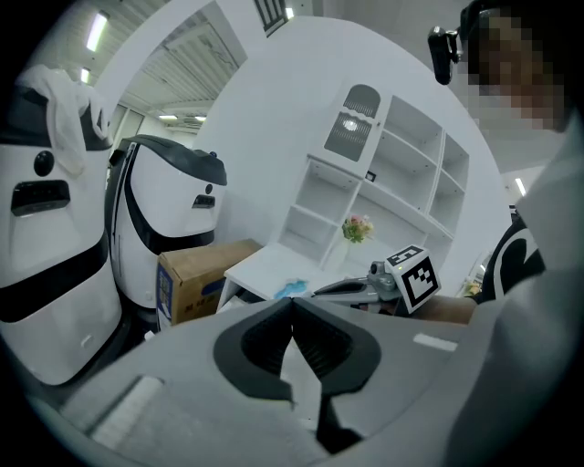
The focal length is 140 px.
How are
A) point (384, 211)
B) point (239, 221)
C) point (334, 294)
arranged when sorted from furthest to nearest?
point (239, 221) > point (384, 211) > point (334, 294)

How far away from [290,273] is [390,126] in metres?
1.218

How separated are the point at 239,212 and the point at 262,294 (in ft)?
2.603

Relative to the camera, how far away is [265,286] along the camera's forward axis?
0.392 m

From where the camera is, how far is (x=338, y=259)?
692 millimetres

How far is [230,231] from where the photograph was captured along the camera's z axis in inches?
40.85

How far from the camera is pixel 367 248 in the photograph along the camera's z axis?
2.903 ft

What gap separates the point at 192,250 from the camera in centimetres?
48.6

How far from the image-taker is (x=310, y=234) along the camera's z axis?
3.062 ft

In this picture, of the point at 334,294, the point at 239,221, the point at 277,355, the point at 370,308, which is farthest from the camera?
the point at 239,221

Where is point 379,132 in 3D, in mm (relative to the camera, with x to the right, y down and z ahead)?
(460, -519, 556)

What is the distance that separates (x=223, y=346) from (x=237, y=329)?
0.013m

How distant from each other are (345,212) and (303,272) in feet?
1.164

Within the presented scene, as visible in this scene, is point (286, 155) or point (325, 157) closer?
point (325, 157)

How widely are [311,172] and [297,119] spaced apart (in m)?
0.467

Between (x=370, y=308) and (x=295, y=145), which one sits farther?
(x=295, y=145)

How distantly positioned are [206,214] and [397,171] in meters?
1.271

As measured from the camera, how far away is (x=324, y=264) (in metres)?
0.702

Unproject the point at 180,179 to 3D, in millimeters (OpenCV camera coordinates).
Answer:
(-460, -217, 458)

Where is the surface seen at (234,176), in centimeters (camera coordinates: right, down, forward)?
(-44.0, -43.0, 98.8)

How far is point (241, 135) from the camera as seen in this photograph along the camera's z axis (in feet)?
3.098

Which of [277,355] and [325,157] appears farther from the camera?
[325,157]

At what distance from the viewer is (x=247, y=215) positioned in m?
1.002
